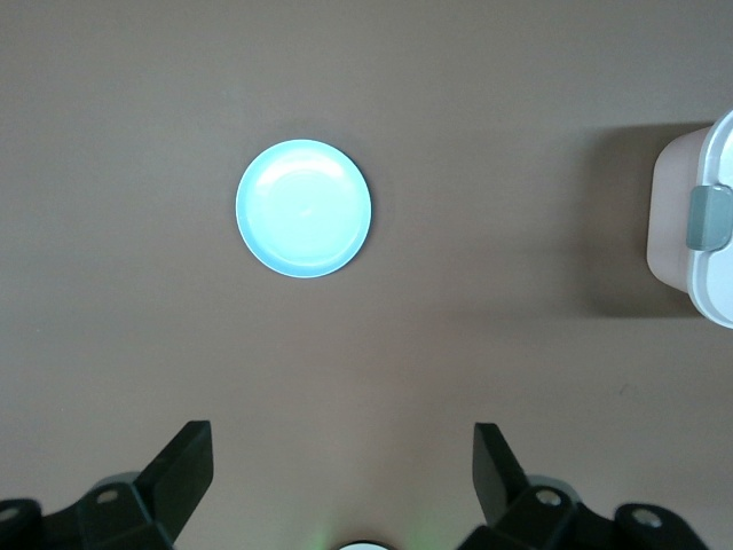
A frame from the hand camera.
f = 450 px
Question: What distance separates the surface at (17, 219) from the camera (m)? Format: JSON
Answer: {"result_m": 0.649}

Question: Camera distance of the surface at (132, 287) (m)? Format: JSON
Answer: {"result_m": 0.657}

Question: So how far away from us is the surface at (135, 118) in this picture (m)? Format: JSON
Answer: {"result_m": 0.610}

Question: Of the two, the surface at (315, 519) and the surface at (612, 291), which one is farther back? Format: JSON
Answer: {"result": "surface at (315, 519)"}

Question: how far away is the surface at (656, 105) from the camera in this shot
[m] Format: JSON
Answer: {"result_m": 0.564}

Question: What's the camera depth reading for the surface at (566, 307) (m)? Format: JSON
Answer: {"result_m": 0.621}

